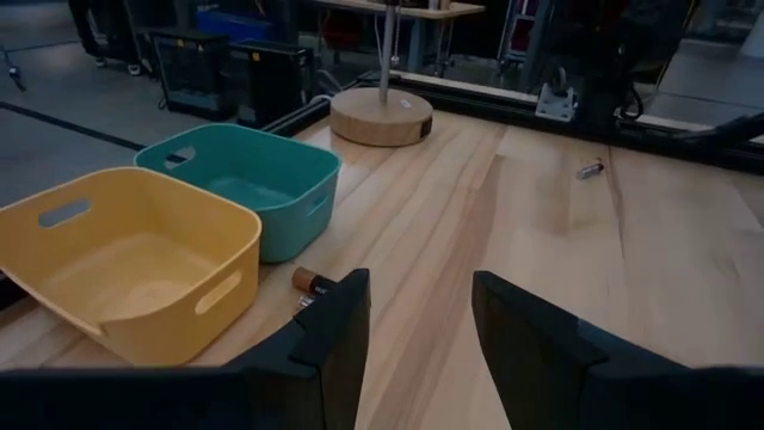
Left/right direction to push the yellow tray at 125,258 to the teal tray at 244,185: right.
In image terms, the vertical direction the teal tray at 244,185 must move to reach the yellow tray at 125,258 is down.
